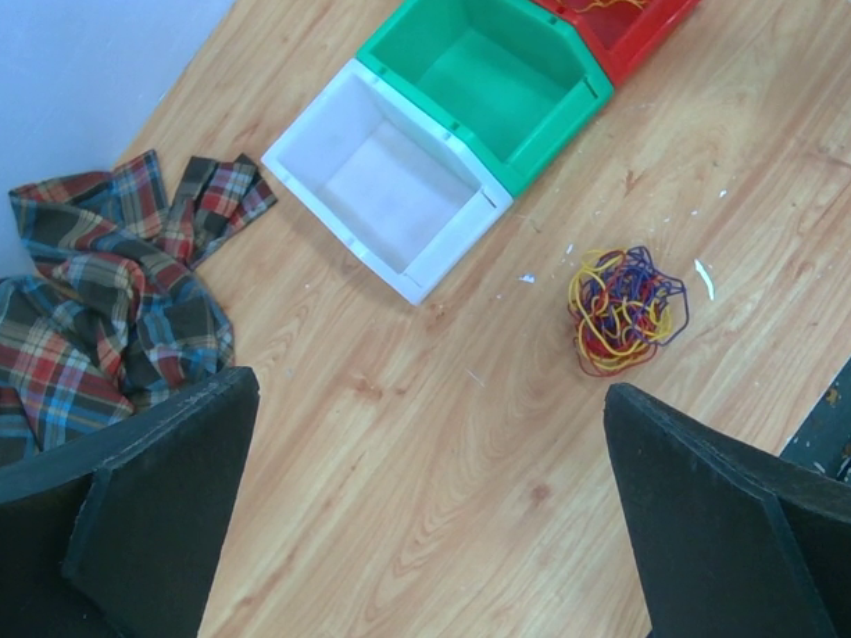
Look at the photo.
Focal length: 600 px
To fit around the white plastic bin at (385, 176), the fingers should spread 119 millimeters.
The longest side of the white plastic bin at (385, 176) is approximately 187 millimeters.
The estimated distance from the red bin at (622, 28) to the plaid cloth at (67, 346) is 587 millimeters.
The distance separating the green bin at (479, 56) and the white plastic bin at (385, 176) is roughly 145 millimeters.
